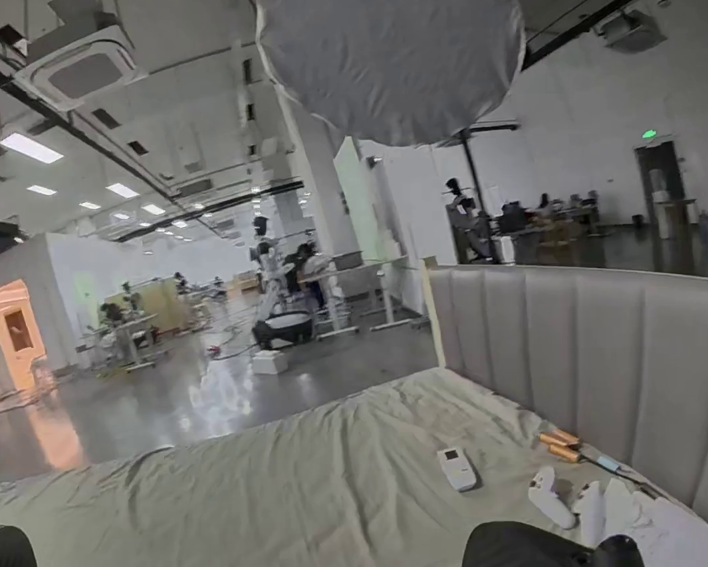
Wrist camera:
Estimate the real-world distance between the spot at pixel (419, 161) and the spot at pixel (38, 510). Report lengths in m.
3.199 meters

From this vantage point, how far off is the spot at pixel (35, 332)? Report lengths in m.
5.392 meters

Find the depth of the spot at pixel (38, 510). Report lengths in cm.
67.1 centimeters

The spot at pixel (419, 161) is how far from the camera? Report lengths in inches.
118.6 inches

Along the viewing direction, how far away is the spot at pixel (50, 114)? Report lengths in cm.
329.9 centimeters

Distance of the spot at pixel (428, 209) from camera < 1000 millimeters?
no

